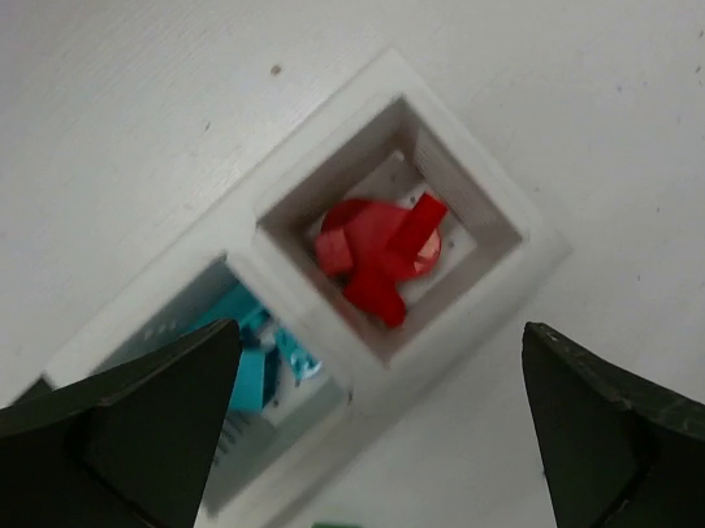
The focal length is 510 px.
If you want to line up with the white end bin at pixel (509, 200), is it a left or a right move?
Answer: right
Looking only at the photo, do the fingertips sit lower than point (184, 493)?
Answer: no
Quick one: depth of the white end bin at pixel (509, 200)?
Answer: 19.6 cm
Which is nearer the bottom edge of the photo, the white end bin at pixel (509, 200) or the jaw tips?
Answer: the jaw tips
